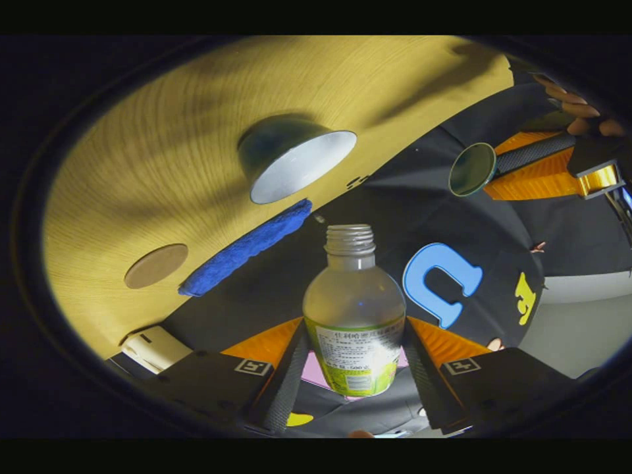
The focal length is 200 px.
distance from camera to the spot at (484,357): 0.047 meters.
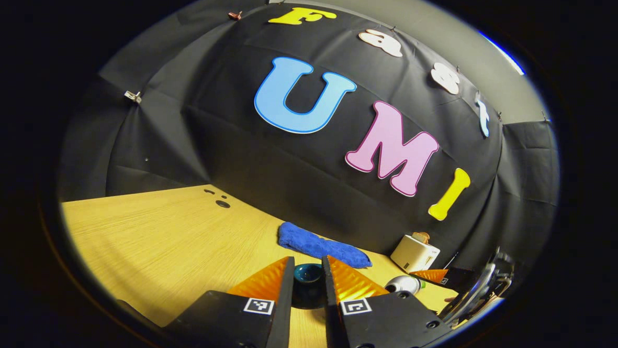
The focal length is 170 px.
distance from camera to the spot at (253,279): 0.089 meters.
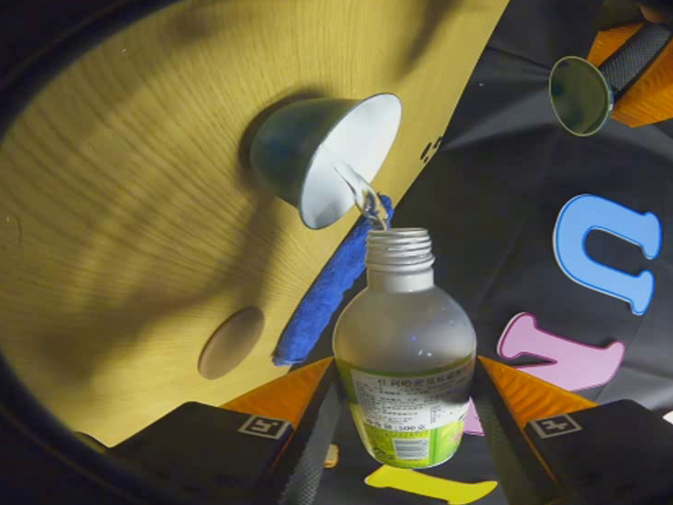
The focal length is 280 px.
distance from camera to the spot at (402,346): 0.099 meters.
